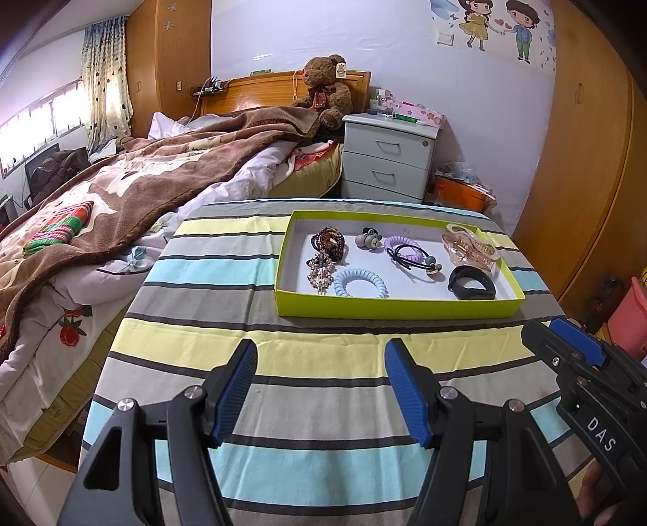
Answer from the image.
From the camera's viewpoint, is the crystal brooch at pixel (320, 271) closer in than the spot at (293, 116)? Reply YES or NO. YES
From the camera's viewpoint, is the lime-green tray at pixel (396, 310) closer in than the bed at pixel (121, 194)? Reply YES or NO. YES
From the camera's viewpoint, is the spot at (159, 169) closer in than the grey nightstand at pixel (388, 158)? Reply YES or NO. YES
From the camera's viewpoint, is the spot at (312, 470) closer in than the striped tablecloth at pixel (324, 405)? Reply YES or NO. YES
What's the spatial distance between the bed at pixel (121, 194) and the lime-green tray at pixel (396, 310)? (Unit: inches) Around 33.8 in
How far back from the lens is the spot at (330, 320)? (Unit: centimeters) Around 23.1 cm
